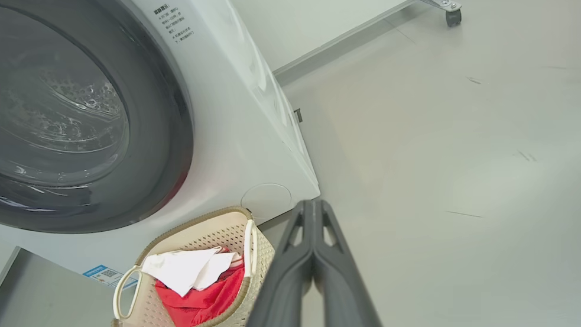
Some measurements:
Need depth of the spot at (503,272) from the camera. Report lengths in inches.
15.3 inches
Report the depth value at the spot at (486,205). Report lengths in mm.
464 millimetres
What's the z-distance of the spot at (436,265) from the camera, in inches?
17.3 inches
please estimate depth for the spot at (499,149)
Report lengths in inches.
20.5 inches
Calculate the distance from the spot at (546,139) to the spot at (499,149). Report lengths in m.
0.073 metres
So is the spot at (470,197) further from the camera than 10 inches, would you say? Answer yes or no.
yes
